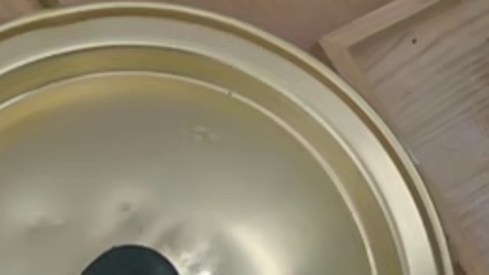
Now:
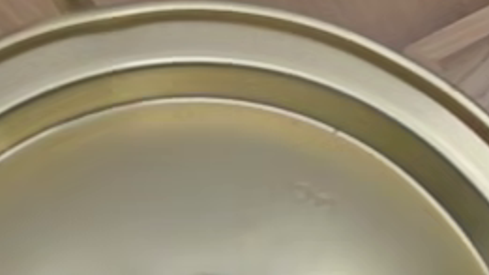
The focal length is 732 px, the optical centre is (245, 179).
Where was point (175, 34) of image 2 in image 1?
[109, 26]
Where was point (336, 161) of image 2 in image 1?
[229, 115]
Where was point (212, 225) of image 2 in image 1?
[135, 159]
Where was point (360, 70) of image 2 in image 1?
[245, 47]
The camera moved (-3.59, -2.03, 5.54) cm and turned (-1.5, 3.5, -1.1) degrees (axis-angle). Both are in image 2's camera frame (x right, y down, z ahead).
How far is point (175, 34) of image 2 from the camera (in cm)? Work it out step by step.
Same point in image 1: (109, 26)
Lens distortion: small
Without the rotation = (109, 26) rotated by (1.5, -3.5, 1.1) degrees = (64, 1)
Parallax in x = 64 - 175 = -111 px
Pixels from centre = 64 - 245 = -181 px
Depth = (focal length * move right - pixels from centre * move ahead) / parallax = (732 * (-3.59) - (-181) * 5.54) / (-111) = (-2627.88 - (-1002.74)) / (-111) = -1625.14 / (-111) = 14.6 cm
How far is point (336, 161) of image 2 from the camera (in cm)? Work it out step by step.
Same point in image 1: (229, 115)
Lens distortion: small
Without the rotation = (229, 115) rotated by (1.5, -3.5, 1.1) degrees = (185, 95)
Parallax in x = 185 - 336 = -151 px
Pixels from centre = 185 - 245 = -60 px
Depth = (focal length * move right - pixels from centre * move ahead) / parallax = (732 * (-3.59) - (-60) * 5.54) / (-151) = (-2627.88 - (-332.4)) / (-151) = -2295.48 / (-151) = 15.2 cm
